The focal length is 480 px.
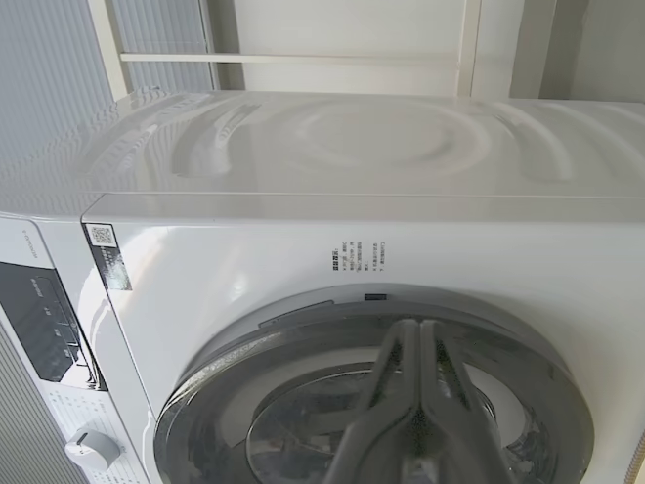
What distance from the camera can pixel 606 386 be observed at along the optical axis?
17.72 inches

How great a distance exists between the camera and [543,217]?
368 millimetres

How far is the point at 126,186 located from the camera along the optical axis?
0.45m

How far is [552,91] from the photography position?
911 mm

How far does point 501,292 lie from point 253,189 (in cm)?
23.6

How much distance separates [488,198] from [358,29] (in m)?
0.74

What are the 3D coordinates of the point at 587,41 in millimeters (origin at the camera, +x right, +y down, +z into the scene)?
(505, -385, 845)

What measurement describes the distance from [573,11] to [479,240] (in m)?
0.72

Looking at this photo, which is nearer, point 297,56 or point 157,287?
point 157,287

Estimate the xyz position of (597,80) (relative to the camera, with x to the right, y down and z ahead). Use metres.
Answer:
(0.500, -0.296, 0.802)

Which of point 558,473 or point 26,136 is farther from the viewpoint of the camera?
point 26,136

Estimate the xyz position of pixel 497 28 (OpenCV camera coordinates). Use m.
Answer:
(0.379, -0.461, 0.991)

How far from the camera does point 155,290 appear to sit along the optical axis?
0.43m

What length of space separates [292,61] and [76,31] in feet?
1.41

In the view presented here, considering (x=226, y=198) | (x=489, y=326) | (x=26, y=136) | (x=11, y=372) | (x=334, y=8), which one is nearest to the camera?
(x=489, y=326)

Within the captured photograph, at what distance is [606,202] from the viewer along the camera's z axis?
0.38 meters

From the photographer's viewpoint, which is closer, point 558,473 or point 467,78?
point 558,473

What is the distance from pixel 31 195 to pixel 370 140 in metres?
0.31

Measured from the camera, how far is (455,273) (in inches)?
15.52

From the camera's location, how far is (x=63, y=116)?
1.15m

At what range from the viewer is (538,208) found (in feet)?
1.25

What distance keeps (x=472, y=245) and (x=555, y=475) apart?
288mm

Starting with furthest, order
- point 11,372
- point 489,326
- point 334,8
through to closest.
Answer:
point 11,372
point 334,8
point 489,326
